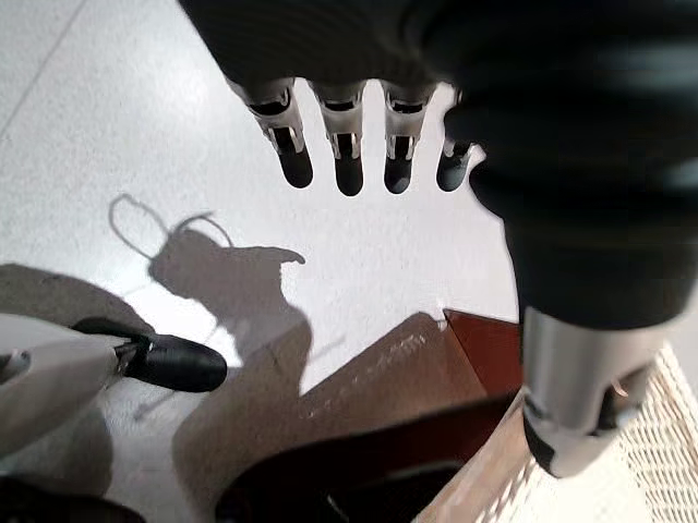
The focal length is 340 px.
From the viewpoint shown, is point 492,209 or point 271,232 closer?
point 492,209

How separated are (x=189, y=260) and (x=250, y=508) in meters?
0.348

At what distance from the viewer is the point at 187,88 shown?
1.669ft

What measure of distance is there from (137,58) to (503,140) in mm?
619

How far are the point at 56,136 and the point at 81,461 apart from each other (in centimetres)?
42.3

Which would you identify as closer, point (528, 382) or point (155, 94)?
point (528, 382)

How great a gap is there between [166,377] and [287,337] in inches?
6.81

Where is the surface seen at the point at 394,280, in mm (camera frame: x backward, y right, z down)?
(-610, 68, -1)

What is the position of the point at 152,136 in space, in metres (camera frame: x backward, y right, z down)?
(-0.490, -0.292, -0.207)

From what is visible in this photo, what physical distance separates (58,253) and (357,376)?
0.454 m

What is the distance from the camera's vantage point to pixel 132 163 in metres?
0.479

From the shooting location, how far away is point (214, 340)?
51.0 cm

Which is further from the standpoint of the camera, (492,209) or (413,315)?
(413,315)

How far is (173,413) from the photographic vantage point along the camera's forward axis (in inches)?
19.07

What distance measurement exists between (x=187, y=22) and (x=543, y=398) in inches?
26.47

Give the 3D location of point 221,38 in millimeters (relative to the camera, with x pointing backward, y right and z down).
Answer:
(-71, -28, -50)

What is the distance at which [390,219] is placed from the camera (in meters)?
0.614

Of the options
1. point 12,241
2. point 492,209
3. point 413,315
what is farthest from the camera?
point 413,315

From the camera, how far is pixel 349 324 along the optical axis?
0.580 metres

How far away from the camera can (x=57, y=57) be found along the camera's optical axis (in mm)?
447

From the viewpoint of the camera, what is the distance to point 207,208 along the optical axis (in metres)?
0.514

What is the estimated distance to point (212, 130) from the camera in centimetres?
52.0

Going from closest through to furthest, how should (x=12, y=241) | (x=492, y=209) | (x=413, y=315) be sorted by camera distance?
1. (x=492, y=209)
2. (x=12, y=241)
3. (x=413, y=315)
